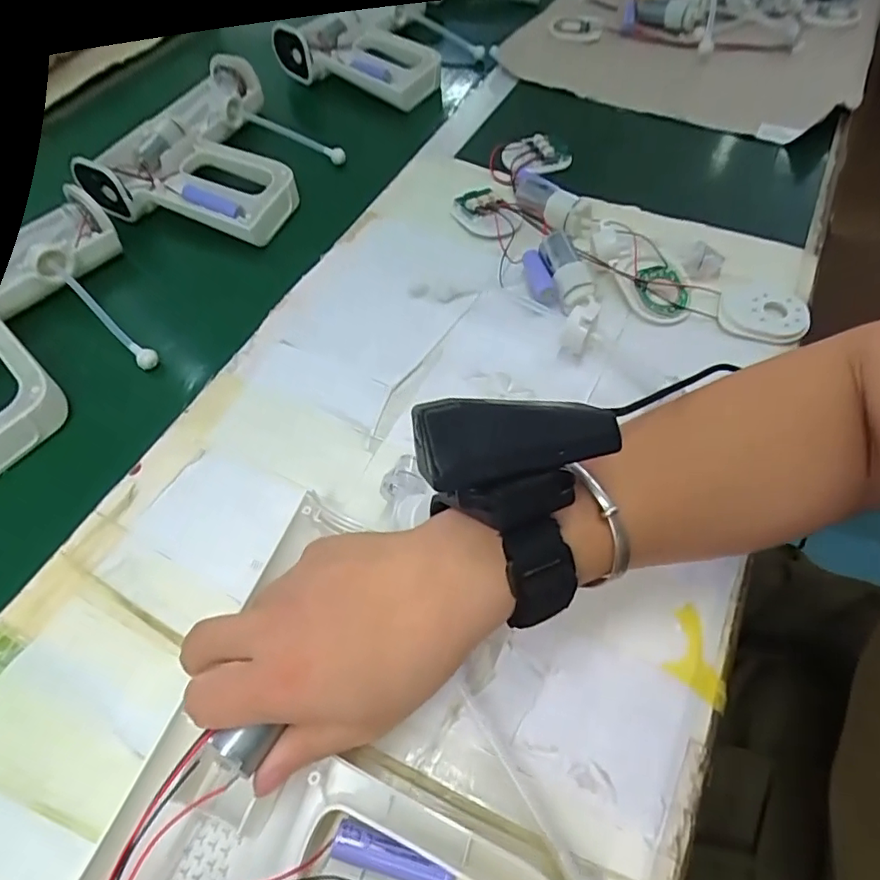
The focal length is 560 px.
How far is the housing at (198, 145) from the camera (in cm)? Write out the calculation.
Edges: (250, 64), (108, 214)
True size ~ 19.4 cm
Apparent size = sqrt((250 - 108)**2 + (214 - 64)**2) = 207 px
Distance = focal length * true size / apparent size = 560 * 19.4 / 207 = 52.5 cm
